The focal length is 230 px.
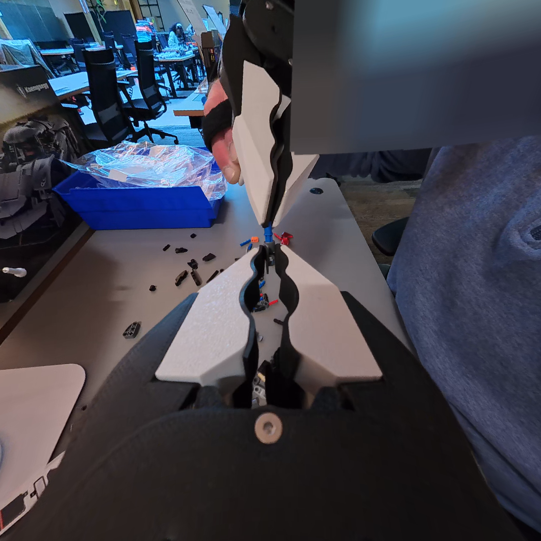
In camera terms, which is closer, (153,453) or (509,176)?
(153,453)

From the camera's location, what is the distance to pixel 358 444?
0.153ft

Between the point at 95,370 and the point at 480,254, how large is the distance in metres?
0.461

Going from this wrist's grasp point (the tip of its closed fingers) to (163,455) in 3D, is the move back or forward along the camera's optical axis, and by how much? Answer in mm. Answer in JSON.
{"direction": "back", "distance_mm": 107}

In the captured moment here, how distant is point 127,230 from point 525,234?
2.026 feet

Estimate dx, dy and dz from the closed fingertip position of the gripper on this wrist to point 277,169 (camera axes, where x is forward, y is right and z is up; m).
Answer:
(0.002, 0.005, 0.053)

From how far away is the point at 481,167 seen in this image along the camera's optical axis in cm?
23.1

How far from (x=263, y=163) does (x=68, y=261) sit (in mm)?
490

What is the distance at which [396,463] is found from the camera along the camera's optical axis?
4.4cm

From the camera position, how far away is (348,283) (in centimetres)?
38.3

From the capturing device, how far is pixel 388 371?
6.4cm

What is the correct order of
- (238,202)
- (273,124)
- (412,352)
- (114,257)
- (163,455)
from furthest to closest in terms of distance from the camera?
(238,202)
(114,257)
(412,352)
(273,124)
(163,455)

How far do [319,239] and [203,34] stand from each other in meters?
1.655

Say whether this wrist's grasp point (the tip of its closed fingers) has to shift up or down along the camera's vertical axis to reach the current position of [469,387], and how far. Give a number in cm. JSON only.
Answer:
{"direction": "down", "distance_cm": 13.3}

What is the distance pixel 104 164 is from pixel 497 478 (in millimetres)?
736

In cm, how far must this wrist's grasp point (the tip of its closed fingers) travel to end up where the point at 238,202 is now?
45.7

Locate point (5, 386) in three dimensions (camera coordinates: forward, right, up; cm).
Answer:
(27.7, -32.4, -14.2)

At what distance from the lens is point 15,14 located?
4349 mm

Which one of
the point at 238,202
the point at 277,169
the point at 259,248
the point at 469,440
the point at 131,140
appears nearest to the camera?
the point at 259,248

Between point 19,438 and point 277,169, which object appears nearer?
point 277,169

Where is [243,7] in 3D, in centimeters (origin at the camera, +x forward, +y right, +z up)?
(15.1, -1.8, 17.5)

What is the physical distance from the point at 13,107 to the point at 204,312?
0.595 meters

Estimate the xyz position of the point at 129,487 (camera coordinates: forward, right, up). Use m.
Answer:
(0.041, -0.026, -0.039)

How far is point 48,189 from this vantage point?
17.59 inches

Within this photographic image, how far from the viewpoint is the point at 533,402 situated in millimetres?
186

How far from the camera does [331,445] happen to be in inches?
1.83

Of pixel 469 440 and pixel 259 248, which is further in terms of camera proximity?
pixel 469 440
